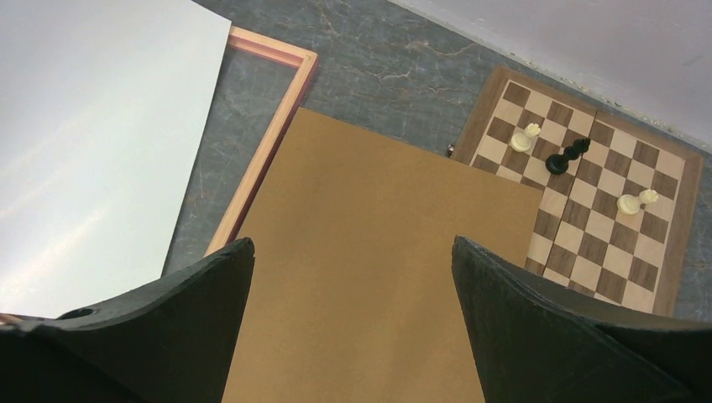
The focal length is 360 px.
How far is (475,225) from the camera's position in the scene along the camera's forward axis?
402 millimetres

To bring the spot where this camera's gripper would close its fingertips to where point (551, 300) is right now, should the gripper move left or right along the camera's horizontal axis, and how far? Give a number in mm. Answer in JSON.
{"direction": "right", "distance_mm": 45}

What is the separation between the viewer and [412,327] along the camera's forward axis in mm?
373

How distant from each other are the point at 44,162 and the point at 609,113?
2.410ft

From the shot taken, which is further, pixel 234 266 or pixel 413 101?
pixel 413 101

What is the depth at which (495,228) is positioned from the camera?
0.400m

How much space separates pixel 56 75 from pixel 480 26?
1.928 feet

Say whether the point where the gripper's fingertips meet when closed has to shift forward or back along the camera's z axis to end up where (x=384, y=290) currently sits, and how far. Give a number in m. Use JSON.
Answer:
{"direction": "forward", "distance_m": 0.233}

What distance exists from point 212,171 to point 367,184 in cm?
19.0

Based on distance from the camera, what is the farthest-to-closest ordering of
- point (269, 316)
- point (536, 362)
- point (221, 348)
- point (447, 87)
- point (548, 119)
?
point (447, 87) → point (548, 119) → point (269, 316) → point (221, 348) → point (536, 362)

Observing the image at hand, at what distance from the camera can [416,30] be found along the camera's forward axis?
1.737ft

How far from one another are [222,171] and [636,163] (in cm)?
51.1

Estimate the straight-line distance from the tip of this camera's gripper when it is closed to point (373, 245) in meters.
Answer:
0.249

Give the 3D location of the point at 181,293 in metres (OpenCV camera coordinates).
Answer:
(-0.042, 0.022, 0.089)

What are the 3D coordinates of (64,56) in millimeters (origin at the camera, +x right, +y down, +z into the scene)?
(-389, -196, 482)

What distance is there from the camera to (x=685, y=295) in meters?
0.422

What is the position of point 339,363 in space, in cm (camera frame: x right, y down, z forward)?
(-1.5, 16.1, 36.4)

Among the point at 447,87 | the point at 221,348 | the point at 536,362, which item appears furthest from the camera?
the point at 447,87

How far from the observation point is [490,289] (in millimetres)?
107

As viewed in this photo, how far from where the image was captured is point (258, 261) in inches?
15.37

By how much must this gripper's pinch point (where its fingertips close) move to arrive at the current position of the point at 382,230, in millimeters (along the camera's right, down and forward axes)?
(32, 13, 251)

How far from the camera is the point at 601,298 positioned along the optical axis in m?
0.390

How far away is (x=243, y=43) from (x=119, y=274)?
0.335 metres

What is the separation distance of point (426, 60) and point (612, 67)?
9.85 inches

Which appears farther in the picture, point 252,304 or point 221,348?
point 252,304

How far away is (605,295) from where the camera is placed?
39.1 cm

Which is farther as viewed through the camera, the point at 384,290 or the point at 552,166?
the point at 552,166
